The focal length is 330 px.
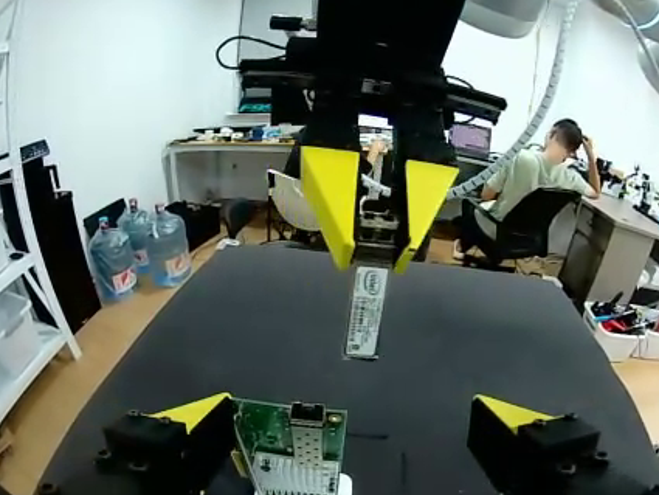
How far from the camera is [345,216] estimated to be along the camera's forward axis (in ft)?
0.340

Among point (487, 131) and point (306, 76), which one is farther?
point (487, 131)

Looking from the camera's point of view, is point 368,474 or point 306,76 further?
point 368,474

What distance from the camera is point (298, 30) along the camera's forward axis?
18.2cm

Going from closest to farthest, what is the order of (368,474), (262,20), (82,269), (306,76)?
(306,76) → (368,474) → (82,269) → (262,20)

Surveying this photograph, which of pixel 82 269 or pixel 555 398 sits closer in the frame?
pixel 555 398

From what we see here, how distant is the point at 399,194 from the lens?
4.51 inches

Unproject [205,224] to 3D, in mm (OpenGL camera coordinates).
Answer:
(-968, 195, -2423)

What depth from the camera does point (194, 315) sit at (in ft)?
1.401

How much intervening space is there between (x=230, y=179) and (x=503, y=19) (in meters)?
3.352

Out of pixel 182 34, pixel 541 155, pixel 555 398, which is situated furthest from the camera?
pixel 182 34

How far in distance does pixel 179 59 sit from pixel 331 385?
9.635ft

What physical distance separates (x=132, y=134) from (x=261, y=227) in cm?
136.7

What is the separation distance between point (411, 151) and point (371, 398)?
0.278 meters

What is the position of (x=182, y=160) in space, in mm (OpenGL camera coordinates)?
(-1351, 817, -2714)

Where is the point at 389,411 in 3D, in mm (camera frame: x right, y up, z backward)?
(60, -167, -298)

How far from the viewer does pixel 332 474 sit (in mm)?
154

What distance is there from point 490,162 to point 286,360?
233.6 centimetres

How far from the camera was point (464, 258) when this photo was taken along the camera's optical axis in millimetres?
2226

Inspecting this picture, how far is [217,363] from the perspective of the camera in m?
0.350

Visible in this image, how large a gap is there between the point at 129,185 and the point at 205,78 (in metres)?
1.303

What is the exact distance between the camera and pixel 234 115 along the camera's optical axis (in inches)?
123.24

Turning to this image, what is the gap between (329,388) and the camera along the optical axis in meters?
0.326
